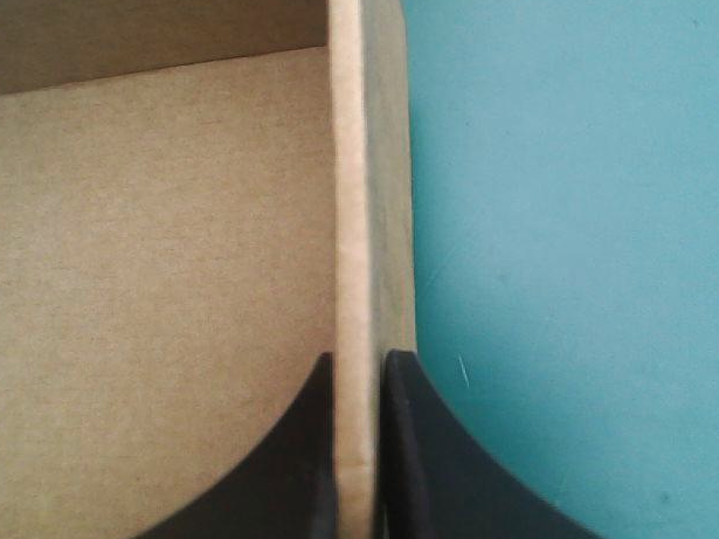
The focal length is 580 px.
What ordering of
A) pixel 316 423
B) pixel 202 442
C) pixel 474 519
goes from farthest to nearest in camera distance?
pixel 202 442 > pixel 316 423 > pixel 474 519

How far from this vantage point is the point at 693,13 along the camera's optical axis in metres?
0.211

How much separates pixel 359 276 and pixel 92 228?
12.3 cm

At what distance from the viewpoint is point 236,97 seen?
0.572ft

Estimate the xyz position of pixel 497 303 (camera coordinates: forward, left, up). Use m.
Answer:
(0.211, -0.050, -0.012)

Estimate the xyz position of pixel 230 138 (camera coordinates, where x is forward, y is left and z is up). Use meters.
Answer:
(0.174, 0.039, 0.040)

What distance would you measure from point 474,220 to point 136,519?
0.146 m

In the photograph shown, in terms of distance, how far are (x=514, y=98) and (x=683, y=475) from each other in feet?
0.468

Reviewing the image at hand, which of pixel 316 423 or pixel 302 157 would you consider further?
pixel 302 157

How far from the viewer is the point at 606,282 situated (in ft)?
0.675

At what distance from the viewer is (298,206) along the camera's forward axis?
6.59 inches

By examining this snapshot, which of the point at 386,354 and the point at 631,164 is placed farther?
the point at 631,164

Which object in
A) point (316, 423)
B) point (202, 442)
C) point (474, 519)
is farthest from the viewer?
point (202, 442)

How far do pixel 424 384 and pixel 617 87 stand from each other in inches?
6.42

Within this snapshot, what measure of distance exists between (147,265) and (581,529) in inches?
5.61

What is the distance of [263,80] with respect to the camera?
0.173 metres

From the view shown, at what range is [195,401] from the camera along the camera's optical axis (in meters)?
0.167

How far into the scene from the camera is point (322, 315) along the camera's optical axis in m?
0.165

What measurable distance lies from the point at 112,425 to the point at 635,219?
0.184 metres

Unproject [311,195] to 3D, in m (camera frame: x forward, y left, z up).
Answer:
(0.167, 0.014, 0.022)

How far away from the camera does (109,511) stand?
0.559 ft

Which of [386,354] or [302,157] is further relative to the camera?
[302,157]

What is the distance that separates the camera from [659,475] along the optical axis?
196 mm
